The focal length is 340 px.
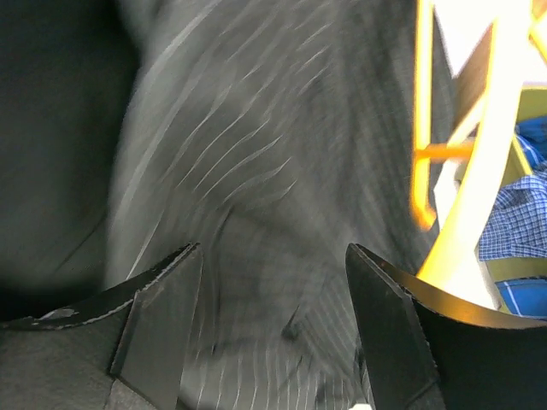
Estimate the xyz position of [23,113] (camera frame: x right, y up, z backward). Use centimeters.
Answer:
(-8.3, 3.1, -10.8)

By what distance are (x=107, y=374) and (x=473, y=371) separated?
0.070 metres

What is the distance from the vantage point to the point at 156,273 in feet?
0.350

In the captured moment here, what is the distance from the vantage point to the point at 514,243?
43.8cm

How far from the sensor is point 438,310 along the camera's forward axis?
0.252 ft

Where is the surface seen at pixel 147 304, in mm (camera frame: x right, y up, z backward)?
(-35, -26, -89)

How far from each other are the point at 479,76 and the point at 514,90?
0.212 m

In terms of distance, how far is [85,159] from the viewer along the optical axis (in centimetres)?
12.2

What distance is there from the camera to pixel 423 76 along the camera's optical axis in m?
0.191

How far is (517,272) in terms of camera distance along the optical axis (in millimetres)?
440

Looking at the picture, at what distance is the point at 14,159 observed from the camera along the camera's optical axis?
0.350ft

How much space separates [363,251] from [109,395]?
97mm

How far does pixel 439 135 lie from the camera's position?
0.984 feet

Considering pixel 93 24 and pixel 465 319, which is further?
pixel 93 24

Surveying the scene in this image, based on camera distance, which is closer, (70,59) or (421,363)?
(421,363)

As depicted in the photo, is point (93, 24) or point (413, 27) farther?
point (413, 27)

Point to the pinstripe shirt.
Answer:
(256,171)

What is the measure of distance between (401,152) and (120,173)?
248mm
